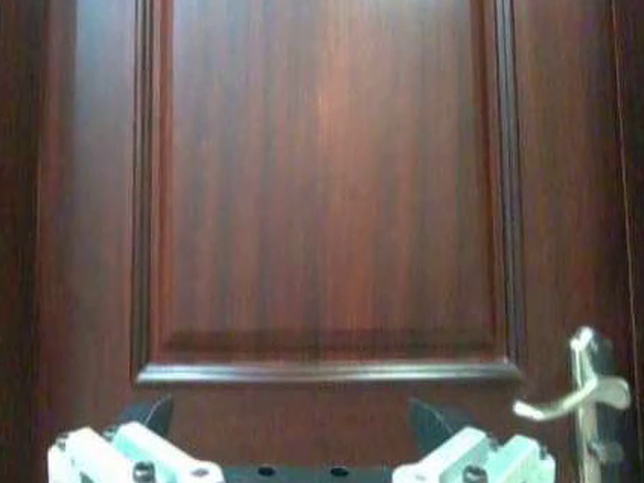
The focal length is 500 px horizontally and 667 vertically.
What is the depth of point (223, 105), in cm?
59.0
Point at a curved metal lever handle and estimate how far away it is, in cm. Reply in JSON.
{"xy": [606, 389], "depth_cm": 49.3}
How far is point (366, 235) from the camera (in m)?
0.569
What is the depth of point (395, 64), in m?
0.582
